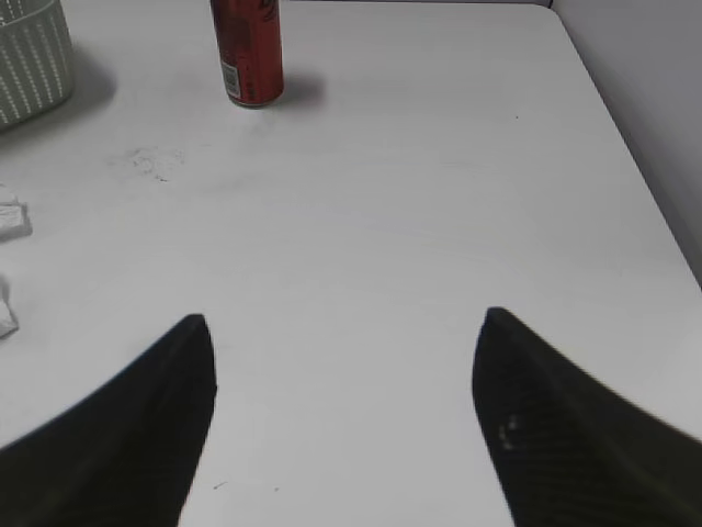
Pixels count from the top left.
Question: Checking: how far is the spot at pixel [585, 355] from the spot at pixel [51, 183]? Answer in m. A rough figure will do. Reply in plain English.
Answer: approx 0.42 m

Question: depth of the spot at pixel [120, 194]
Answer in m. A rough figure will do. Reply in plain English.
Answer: Looks like 0.43 m.

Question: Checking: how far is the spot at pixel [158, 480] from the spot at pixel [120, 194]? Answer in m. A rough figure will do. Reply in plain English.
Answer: Estimated: 0.38 m.

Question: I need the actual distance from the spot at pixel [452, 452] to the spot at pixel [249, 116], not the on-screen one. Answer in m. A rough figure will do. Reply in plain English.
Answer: That's roughly 0.33 m.

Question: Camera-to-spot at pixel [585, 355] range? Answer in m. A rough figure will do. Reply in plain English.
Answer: I'd say 0.35 m.

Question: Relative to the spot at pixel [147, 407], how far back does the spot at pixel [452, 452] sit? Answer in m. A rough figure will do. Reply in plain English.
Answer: 0.23 m more distance.

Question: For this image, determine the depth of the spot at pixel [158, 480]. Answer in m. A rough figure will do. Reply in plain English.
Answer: About 0.09 m from the camera.

